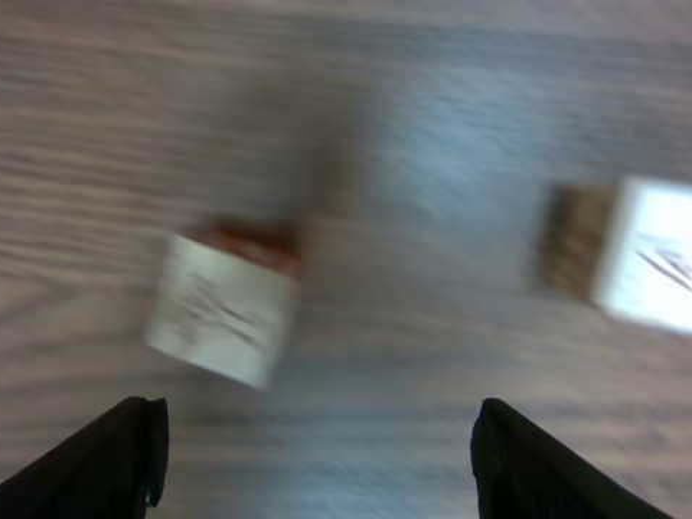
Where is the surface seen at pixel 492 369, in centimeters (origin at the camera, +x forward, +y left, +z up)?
(15.0, -4.5, -3.4)

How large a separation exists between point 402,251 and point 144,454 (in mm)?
90

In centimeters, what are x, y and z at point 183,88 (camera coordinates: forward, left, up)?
(13.9, 5.0, 5.2)

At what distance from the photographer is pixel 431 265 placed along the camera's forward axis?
0.478 feet

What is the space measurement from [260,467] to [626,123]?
0.15 metres

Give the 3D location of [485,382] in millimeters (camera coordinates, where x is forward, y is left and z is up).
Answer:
(151, -43, -39)

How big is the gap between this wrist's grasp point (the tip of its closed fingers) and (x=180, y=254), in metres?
0.05

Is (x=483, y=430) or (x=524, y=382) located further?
(x=524, y=382)

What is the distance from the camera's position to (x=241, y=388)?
0.499 ft

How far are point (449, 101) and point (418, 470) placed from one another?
116 mm

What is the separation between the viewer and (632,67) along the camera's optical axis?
13.7 centimetres

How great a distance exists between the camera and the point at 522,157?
0.463 feet

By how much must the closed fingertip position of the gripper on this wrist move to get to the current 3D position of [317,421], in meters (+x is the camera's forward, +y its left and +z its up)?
(0.059, 0.000, -0.019)

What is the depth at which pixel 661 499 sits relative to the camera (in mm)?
155

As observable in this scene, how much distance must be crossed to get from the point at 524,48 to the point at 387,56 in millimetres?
38

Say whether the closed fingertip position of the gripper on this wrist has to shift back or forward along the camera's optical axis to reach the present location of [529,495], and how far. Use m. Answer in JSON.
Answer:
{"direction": "back", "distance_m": 0.028}

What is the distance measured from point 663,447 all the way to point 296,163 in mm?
143

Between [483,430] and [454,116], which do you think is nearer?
[483,430]

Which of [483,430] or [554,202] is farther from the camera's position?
[554,202]

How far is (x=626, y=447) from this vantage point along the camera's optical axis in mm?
153

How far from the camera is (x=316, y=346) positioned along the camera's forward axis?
5.89 inches

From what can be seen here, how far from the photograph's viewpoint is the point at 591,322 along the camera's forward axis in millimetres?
148

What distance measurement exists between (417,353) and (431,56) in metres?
0.09

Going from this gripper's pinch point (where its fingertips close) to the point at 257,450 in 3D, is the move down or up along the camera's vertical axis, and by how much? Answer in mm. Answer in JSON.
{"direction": "down", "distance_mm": 30}

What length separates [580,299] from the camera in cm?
14.7
